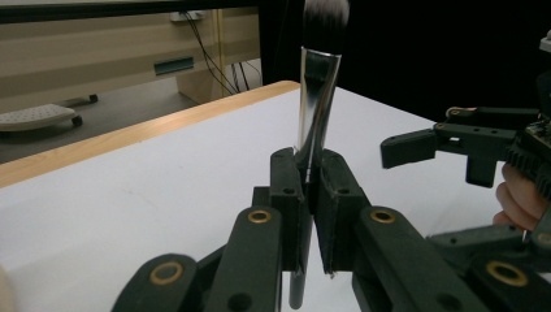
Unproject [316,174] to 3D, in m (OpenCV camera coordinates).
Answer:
(0.014, 0.007, 0.095)

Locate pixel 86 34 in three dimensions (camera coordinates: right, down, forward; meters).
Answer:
(-0.783, -0.503, 1.158)

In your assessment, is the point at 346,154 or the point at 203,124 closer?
the point at 346,154

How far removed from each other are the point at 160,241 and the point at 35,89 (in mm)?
1273

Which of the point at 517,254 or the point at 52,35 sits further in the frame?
the point at 52,35

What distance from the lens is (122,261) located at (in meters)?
0.24

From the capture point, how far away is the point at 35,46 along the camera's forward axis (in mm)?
1070

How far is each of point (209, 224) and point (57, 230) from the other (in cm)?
14.1

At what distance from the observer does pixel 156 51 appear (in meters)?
1.38

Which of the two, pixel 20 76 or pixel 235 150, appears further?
pixel 20 76

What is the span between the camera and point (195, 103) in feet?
6.49

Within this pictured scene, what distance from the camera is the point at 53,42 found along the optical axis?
110.0cm

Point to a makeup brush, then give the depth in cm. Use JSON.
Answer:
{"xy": [316, 98], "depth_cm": 8.4}

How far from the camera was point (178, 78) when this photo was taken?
81.51 inches

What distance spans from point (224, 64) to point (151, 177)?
1470 mm

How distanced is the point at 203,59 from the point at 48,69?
2.296 feet

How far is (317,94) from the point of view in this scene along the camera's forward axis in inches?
3.26

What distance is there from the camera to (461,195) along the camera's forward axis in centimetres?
32.2
